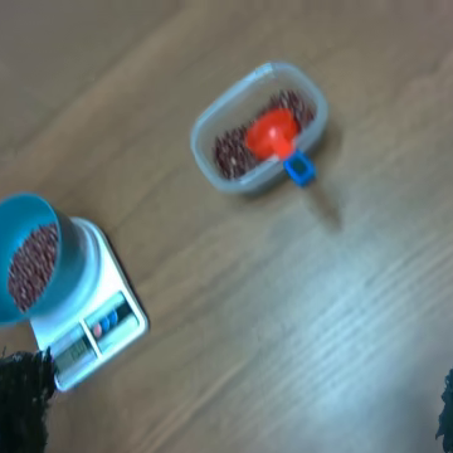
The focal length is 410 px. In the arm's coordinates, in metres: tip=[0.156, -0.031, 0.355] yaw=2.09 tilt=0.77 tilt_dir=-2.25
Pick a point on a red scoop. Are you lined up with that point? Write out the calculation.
Red scoop: at (273, 130)
Where the gripper would land if it went straight down: (367, 350)
Error right in the picture ~ -0.089 m
Error up in the picture ~ 0.250 m
Picture right, in the arm's axes = (cos(yaw), sin(yaw)) = (cos(2.09), sin(2.09)) = (-0.496, 0.868)
Picture up, in the arm's axes = (-sin(yaw), cos(yaw)) = (-0.868, -0.496)
Move = error right * picture right + error up * picture up = -0.089 * (-0.496, 0.868) + 0.250 * (-0.868, -0.496) = (-0.173, -0.201) m
Target = tip + move = (0.156, -0.031) + (-0.173, -0.201) = (-0.017, -0.232) m
Length of the move = sqrt((-0.173)**2 + (-0.201)**2) = 0.265 m
Lined up (within 0.02 m)? 0.265 >= 0.02, so no
